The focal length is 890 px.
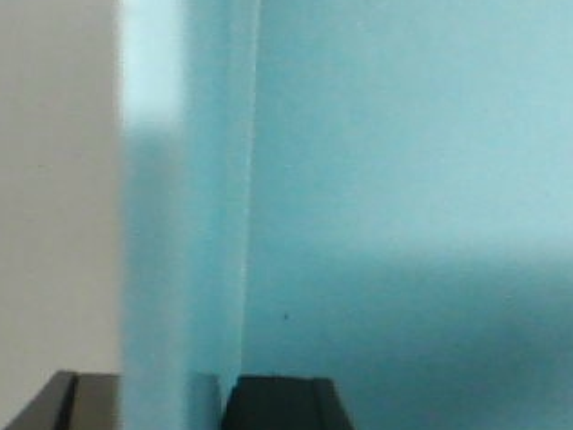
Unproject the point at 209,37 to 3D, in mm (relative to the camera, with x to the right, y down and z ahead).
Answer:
(-11, -25, 124)

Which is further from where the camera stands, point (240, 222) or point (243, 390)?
point (240, 222)

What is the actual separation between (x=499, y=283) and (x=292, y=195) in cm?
4.1

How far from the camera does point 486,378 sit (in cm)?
17.5

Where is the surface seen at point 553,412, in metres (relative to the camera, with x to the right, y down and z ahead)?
(0.050, 0.037, 0.175)

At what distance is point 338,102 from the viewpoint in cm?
16.8

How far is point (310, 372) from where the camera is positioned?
17.6 cm

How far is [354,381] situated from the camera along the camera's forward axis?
17.6 cm

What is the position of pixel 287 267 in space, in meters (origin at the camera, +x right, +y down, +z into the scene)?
(0.000, 0.010, 0.172)

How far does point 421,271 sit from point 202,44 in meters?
0.082

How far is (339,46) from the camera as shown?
0.167 meters

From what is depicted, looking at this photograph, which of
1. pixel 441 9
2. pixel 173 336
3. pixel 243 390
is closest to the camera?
pixel 173 336

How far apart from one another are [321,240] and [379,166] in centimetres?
1.7

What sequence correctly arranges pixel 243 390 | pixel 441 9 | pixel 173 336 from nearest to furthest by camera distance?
pixel 173 336
pixel 243 390
pixel 441 9

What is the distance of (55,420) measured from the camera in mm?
96

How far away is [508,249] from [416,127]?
0.028m

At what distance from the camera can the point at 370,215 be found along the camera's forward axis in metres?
0.171

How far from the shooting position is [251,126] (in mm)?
169

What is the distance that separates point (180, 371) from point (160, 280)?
0.014 m

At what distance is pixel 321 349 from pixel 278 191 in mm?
32

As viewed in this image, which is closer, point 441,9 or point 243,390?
point 243,390

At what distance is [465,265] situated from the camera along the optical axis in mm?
171

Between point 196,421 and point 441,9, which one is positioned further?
point 441,9
